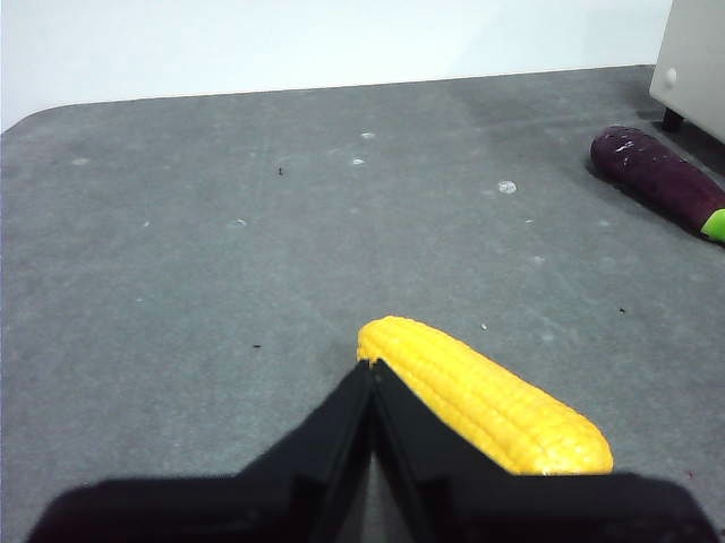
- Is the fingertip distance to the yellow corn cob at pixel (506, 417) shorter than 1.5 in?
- No.
